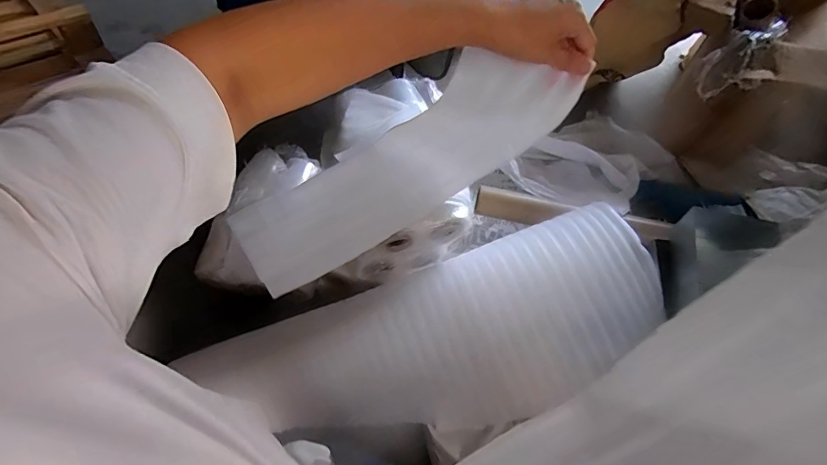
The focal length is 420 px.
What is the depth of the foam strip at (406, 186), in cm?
46.7
